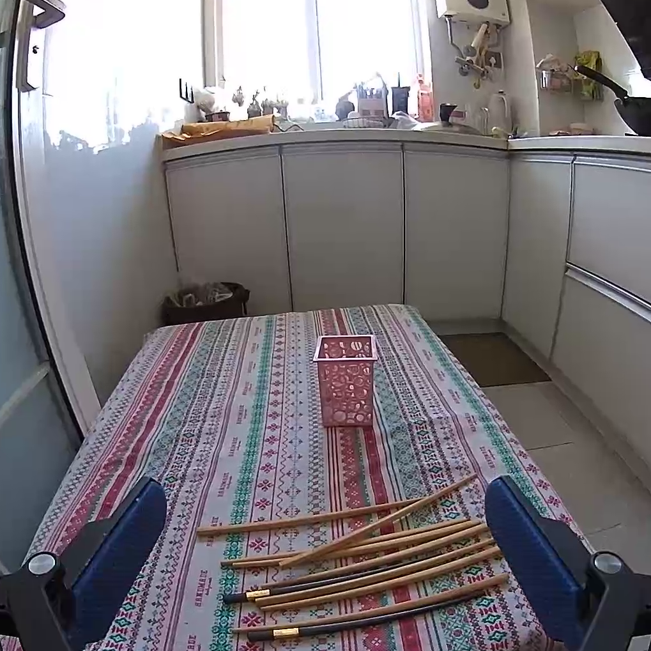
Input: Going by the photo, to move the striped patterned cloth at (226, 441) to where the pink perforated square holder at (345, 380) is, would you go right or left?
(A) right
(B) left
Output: A
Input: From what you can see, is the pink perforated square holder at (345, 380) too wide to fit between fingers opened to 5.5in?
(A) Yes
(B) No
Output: B
